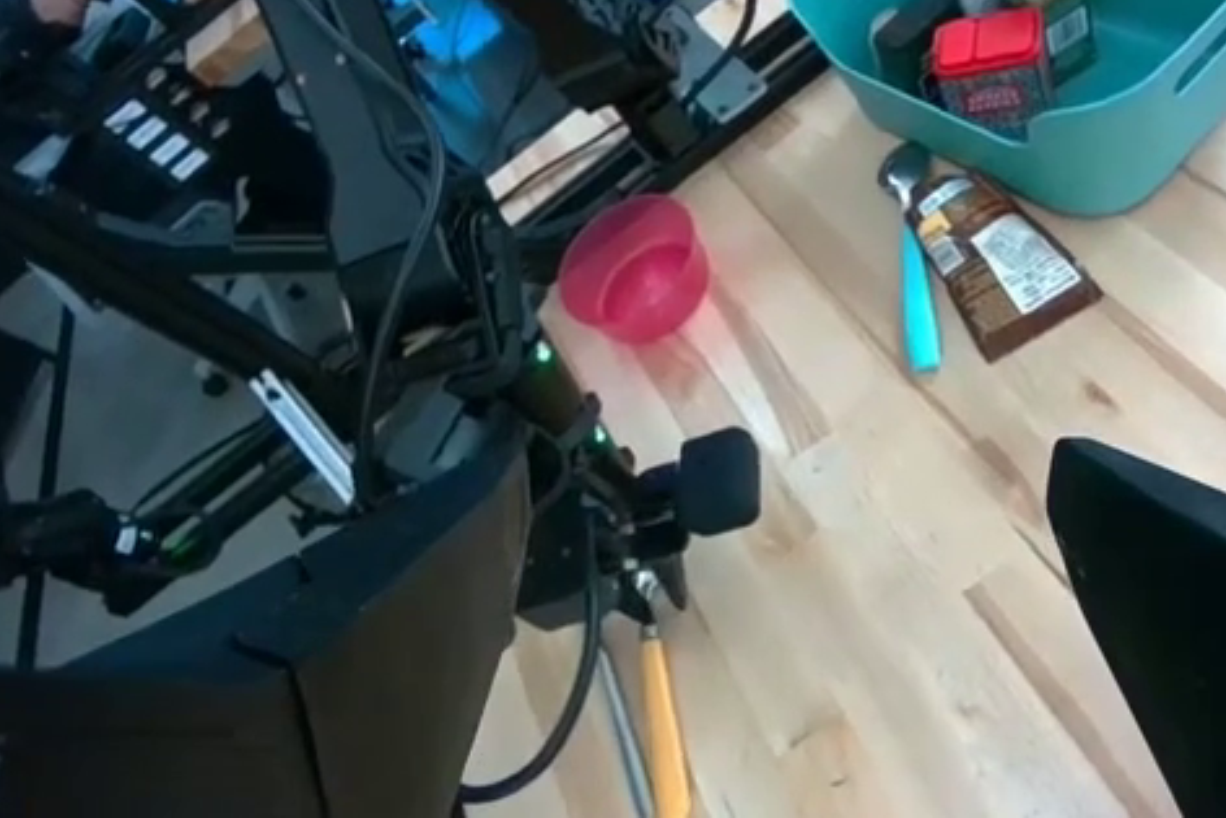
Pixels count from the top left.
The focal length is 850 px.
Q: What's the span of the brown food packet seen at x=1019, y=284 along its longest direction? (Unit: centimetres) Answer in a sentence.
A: Measured end to end, the brown food packet seen at x=1019, y=284 is approximately 11.7 centimetres.
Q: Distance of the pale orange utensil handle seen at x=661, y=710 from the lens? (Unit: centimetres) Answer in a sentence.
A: The estimated depth of the pale orange utensil handle seen at x=661, y=710 from the camera is 48.4 centimetres.
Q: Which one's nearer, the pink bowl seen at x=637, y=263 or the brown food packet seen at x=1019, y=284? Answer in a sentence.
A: Checking the pink bowl seen at x=637, y=263 against the brown food packet seen at x=1019, y=284, the one with less depth is the brown food packet.
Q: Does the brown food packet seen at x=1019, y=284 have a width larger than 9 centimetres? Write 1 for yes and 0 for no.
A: 0
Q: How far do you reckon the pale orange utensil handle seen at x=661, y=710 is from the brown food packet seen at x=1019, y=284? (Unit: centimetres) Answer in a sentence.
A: The brown food packet seen at x=1019, y=284 lies at a distance from the pale orange utensil handle seen at x=661, y=710 of about 33.2 centimetres.
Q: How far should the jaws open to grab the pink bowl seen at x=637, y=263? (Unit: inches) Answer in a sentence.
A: The real width of the pink bowl seen at x=637, y=263 is roughly 4.4 inches.
